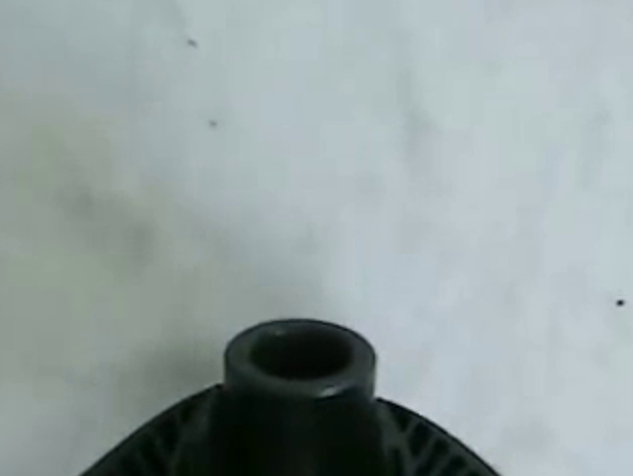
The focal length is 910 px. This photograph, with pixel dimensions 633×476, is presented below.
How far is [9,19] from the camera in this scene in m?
0.131

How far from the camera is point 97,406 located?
0.450ft

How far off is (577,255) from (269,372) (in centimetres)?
5.4

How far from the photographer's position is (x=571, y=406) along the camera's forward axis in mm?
147

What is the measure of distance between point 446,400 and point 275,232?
3.9 centimetres

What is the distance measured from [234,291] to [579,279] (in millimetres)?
55

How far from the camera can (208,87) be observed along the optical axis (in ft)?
0.443

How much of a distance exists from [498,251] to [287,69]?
0.043 meters

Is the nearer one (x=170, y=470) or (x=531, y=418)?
(x=170, y=470)

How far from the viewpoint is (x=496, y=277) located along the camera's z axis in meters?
0.143

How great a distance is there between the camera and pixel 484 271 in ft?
0.466

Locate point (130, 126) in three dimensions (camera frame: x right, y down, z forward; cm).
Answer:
(-2.7, -1.6, 13.4)

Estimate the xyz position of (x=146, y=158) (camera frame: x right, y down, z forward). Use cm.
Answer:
(-2.5, -1.1, 13.5)

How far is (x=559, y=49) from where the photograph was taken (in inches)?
5.53

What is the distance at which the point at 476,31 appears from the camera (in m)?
0.139

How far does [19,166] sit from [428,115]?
0.060m

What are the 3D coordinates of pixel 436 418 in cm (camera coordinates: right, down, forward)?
(1.9, 2.9, 14.5)

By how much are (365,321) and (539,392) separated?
31mm

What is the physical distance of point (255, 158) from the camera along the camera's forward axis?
0.137 meters
